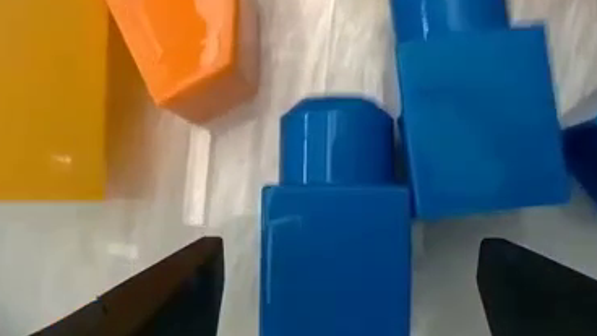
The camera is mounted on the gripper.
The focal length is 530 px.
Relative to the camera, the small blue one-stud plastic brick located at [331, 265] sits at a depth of 110 millimeters.
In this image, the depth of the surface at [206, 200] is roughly 143 millimeters.
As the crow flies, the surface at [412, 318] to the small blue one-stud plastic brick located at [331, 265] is 42 millimeters.
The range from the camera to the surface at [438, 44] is 113 millimeters.
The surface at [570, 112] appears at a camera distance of 134 millimeters.
